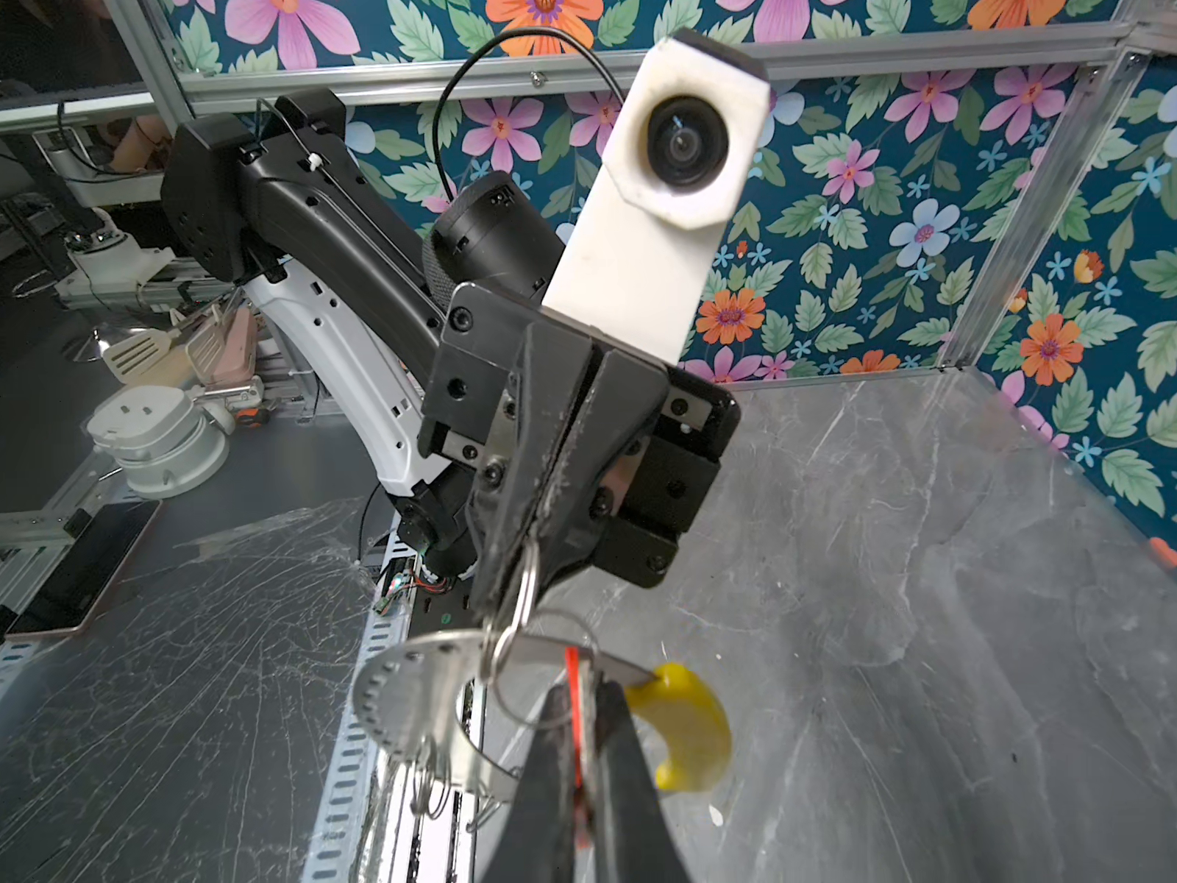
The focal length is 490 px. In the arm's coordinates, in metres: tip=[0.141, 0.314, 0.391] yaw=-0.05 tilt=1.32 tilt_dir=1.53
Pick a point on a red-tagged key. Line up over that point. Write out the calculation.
Red-tagged key: at (571, 667)
Where the gripper would land: (575, 708)
Error right in the image ≈ -0.001 m
Error up in the image ≈ 0.004 m
Image right, in the arm's axes = (cos(yaw), sin(yaw)) = (cos(-0.05), sin(-0.05)) = (0.999, -0.050)
Image up, in the arm's axes = (-sin(yaw), cos(yaw)) = (0.050, 0.999)
Move = error right · image right + error up · image up = -0.001 · (0.999, -0.050) + 0.004 · (0.050, 0.999) = (-0.001, 0.004) m
Target = tip + move = (0.141, 0.314) + (-0.001, 0.004) = (0.140, 0.318) m
Distance to move = √((-0.001)² + 0.004²) = 0.004 m
Lined up before moving (within 0.02 m)? 0.004 < 0.02, so yes
